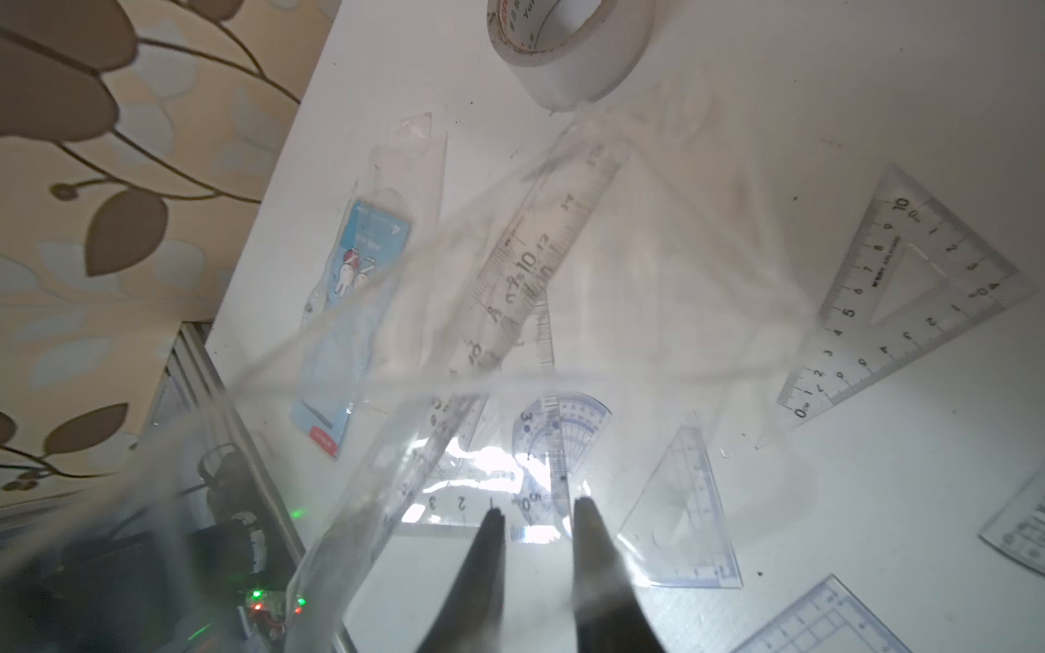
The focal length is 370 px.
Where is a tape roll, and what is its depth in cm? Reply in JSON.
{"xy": [565, 50], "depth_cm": 20.5}
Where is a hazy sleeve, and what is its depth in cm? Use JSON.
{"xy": [678, 238], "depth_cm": 21.1}
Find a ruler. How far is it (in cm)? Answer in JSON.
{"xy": [532, 254], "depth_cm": 25.6}
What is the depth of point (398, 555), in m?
0.294
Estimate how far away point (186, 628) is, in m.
0.325
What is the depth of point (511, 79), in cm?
27.7
